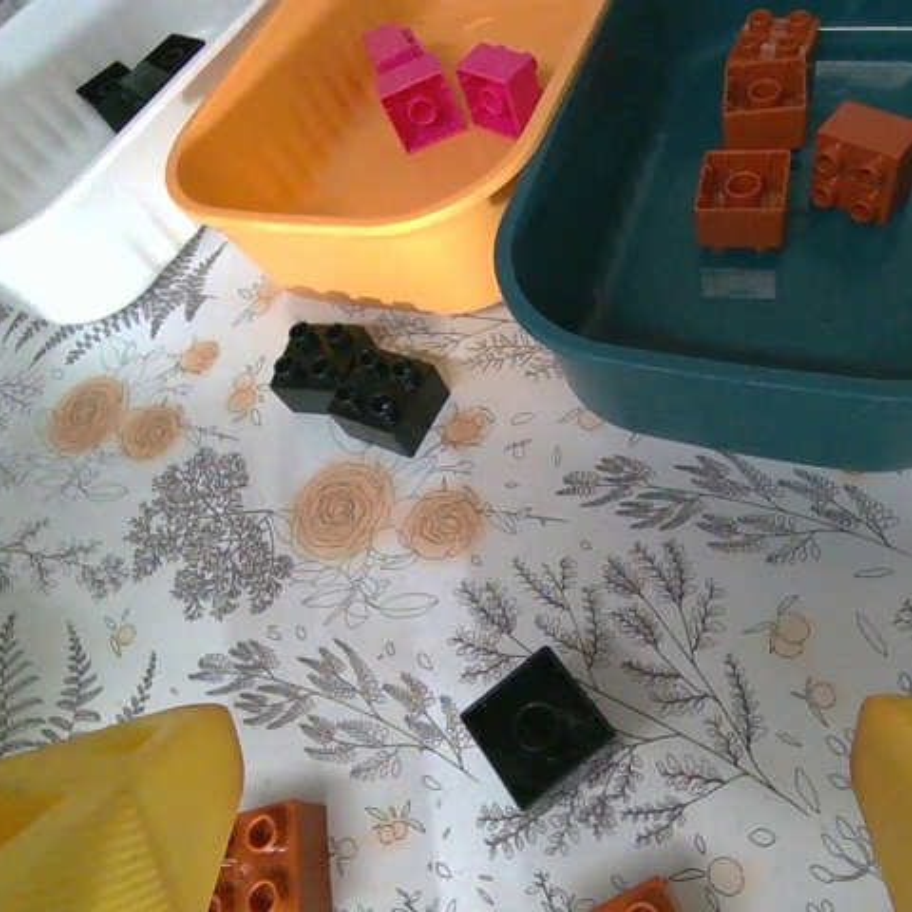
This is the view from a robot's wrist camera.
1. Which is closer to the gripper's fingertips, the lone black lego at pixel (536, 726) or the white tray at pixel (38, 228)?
The lone black lego.
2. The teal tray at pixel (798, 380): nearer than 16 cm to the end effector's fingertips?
Yes.
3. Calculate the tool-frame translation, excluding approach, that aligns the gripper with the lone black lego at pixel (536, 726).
Aligning the claw with the lone black lego at pixel (536, 726) in gripper coordinates takes 0.1 cm left and 8.0 cm down.
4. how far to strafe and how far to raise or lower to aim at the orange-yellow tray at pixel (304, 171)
Adjust 11.1 cm left and 4.5 cm up.
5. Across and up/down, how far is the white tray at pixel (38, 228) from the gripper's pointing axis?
In the gripper frame, pointing the fingers straight at the white tray at pixel (38, 228) calls for a shift of 20.2 cm left and 2.9 cm up.
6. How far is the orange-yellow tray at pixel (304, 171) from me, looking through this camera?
The orange-yellow tray at pixel (304, 171) sits about 35.7 cm away.
